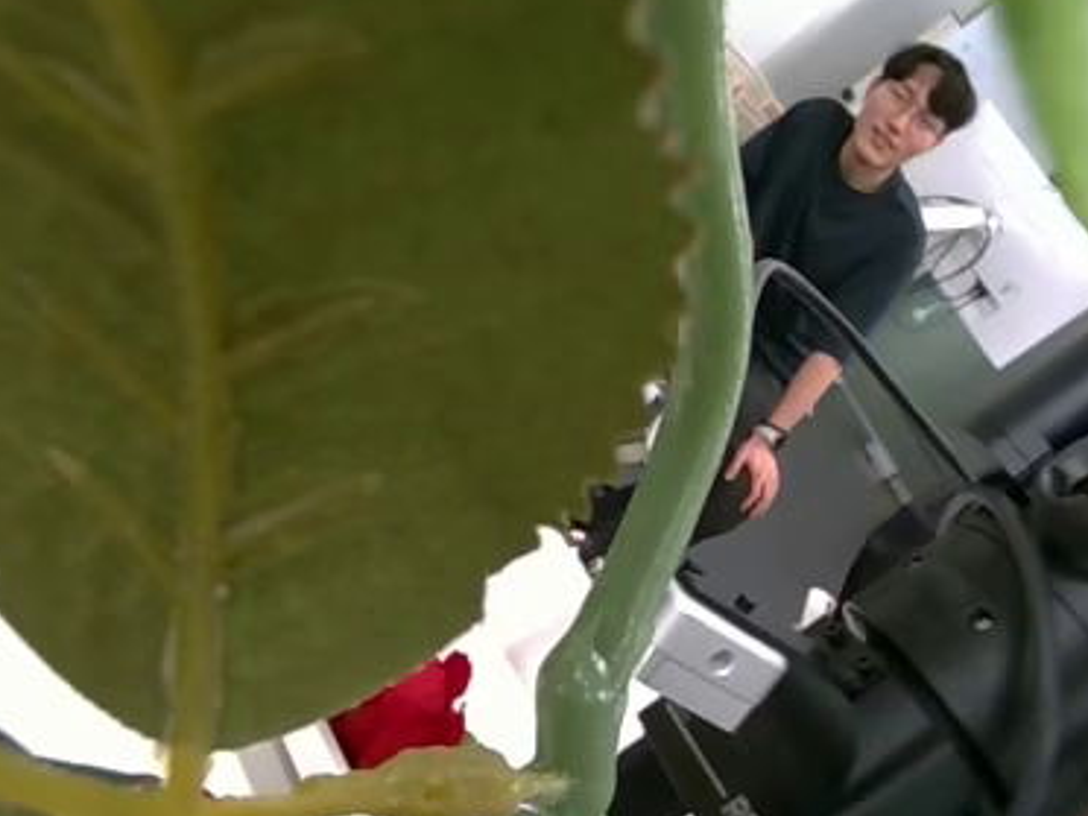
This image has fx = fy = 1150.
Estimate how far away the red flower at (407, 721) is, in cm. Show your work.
Physical size ≈ 7.2 cm
Endpoints: (343, 753), (466, 692)
Size in pixels = sqrt((466 - 343)^2 + (753 - 692)^2) = 137 px
Depth = focal length * physical size / size in pixels = 1150 * 7.2 / 137 = 60.4 cm
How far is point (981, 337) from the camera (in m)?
3.595
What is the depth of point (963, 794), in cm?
29.0
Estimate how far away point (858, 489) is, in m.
5.614
